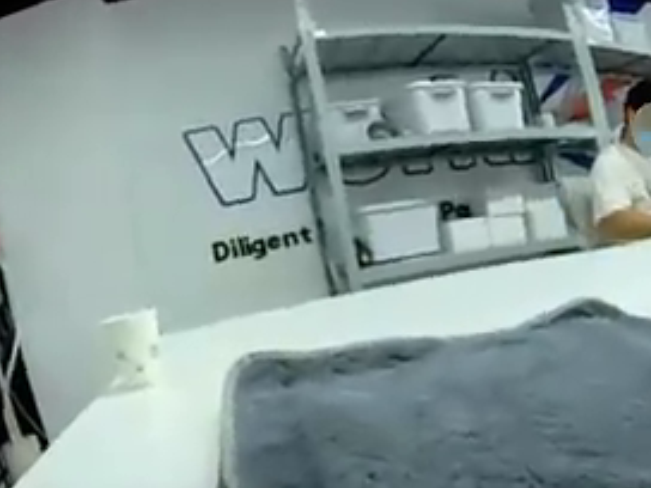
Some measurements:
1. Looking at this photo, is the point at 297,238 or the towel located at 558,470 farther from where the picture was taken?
The point at 297,238.
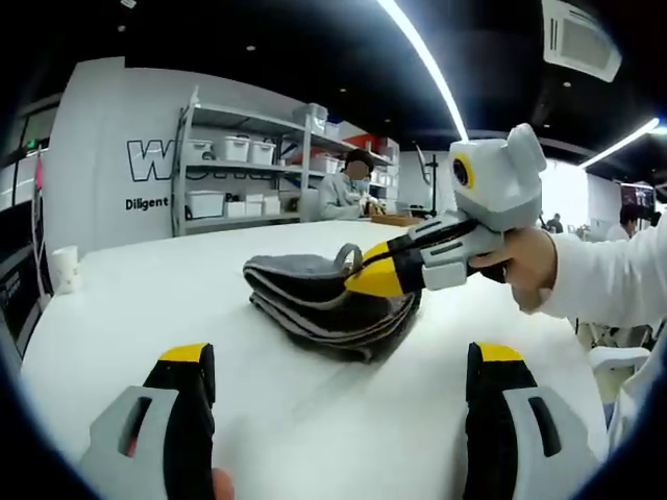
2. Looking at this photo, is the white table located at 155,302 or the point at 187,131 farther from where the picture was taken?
The point at 187,131.
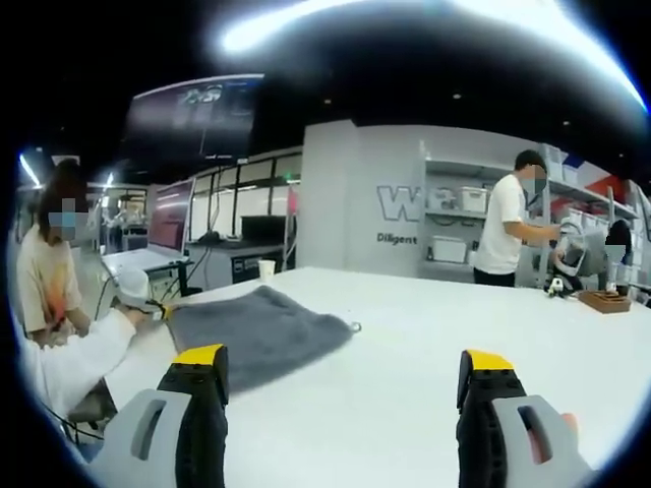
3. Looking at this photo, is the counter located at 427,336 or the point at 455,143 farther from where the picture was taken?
The point at 455,143.
